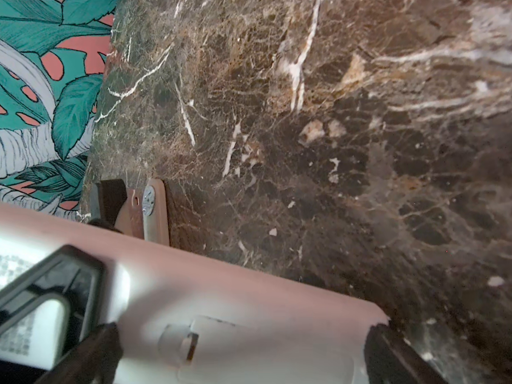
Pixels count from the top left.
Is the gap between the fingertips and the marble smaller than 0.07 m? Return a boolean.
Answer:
False
